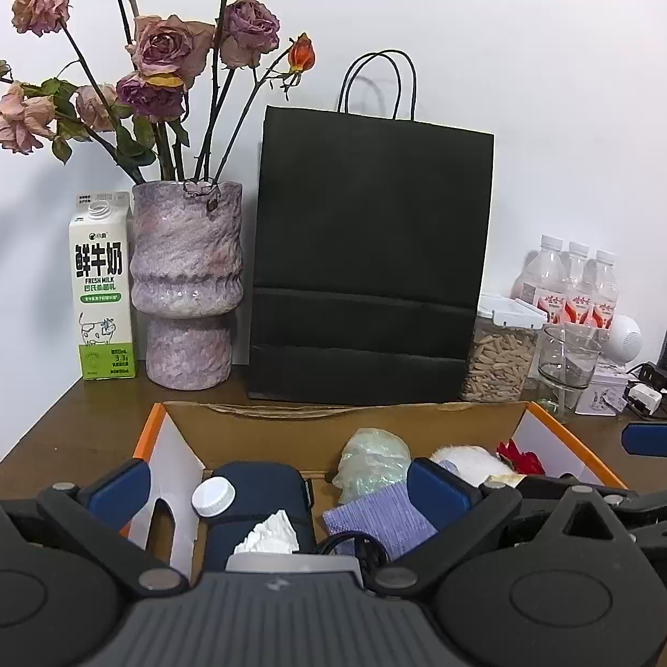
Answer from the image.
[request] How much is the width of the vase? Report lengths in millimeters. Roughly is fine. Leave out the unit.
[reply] 126
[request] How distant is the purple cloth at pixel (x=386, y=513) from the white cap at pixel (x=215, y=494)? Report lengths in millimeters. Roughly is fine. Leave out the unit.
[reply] 116
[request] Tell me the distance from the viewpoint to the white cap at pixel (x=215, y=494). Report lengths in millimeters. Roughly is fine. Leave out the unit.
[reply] 259
